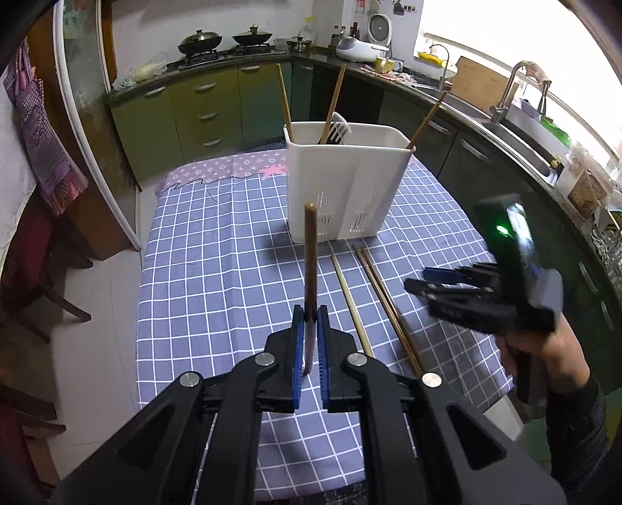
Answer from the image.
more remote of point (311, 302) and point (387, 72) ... Point (387, 72)
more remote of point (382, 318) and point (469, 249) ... Point (469, 249)
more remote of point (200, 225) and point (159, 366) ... Point (200, 225)
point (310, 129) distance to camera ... 0.25 m
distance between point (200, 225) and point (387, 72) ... 1.13 m
